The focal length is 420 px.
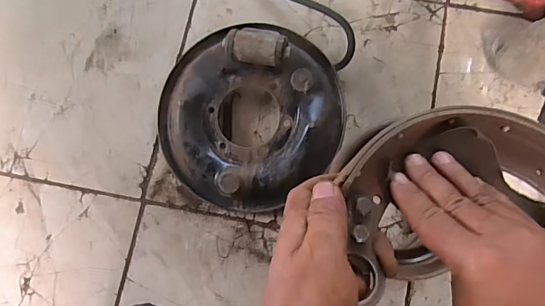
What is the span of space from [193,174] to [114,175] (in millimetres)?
125

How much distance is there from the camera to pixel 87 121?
0.673 metres

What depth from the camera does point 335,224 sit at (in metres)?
0.246

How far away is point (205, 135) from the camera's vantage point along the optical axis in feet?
2.050

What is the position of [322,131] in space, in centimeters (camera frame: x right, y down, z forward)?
(7.1, -2.9, 59.7)

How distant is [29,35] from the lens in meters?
0.696

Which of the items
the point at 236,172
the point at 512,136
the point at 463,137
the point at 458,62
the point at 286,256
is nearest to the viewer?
the point at 286,256

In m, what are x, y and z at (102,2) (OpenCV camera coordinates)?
(-0.274, -0.240, 0.709)

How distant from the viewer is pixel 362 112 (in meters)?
0.660

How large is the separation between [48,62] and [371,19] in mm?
517

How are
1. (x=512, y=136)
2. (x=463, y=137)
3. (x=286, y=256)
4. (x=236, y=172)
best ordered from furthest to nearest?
(x=236, y=172) > (x=512, y=136) > (x=463, y=137) > (x=286, y=256)

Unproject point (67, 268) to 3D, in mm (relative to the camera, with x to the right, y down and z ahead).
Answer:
(-302, 172, 623)

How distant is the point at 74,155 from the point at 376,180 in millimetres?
525

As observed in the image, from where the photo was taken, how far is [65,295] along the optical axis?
61.3 cm

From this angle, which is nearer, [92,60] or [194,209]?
[194,209]

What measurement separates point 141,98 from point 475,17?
0.542 m

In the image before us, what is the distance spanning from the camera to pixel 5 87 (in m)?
0.684

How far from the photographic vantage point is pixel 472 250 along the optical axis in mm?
226

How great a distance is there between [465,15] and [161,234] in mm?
585

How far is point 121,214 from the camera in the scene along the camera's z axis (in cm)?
63.3

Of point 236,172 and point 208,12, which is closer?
point 236,172

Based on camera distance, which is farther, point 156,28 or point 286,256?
point 156,28
